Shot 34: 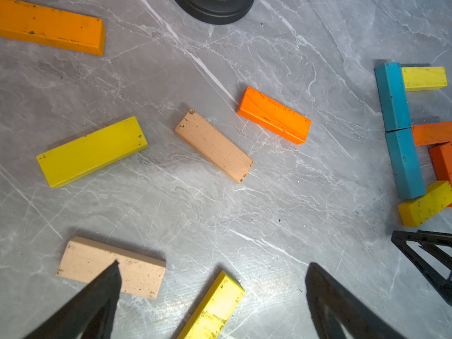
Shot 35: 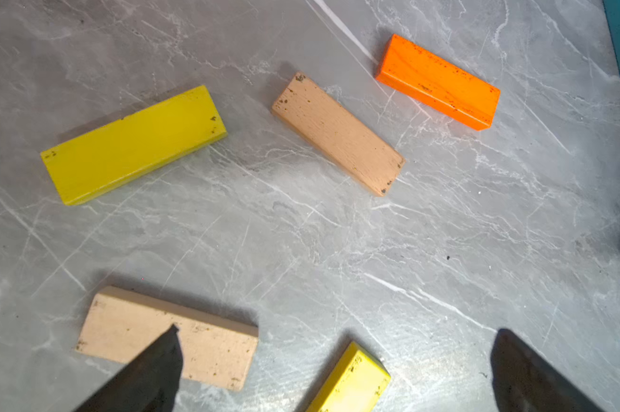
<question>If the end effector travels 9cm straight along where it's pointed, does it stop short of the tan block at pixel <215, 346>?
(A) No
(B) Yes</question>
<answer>(A)</answer>
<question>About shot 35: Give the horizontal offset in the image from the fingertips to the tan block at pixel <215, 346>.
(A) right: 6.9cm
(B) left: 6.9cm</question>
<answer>(B)</answer>
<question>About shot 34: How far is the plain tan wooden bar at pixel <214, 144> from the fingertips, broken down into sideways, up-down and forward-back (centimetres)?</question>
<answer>Left: 0.1cm / up: 1.6cm / forward: 12.7cm.</answer>
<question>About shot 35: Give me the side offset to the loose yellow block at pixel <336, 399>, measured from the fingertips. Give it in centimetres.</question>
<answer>Left: 0.2cm.</answer>
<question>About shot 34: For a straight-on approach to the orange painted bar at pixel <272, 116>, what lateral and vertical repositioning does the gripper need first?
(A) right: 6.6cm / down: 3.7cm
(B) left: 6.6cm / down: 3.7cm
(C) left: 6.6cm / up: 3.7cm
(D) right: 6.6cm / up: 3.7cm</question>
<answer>(D)</answer>
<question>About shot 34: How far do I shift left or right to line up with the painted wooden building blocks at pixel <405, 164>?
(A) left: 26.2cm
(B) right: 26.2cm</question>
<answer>(B)</answer>
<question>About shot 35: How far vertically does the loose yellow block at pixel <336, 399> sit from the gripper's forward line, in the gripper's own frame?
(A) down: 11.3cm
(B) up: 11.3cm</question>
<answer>(A)</answer>
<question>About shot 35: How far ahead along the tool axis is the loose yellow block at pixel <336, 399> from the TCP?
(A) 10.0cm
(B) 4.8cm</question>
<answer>(B)</answer>
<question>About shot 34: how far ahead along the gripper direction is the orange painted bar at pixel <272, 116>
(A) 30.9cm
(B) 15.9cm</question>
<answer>(B)</answer>
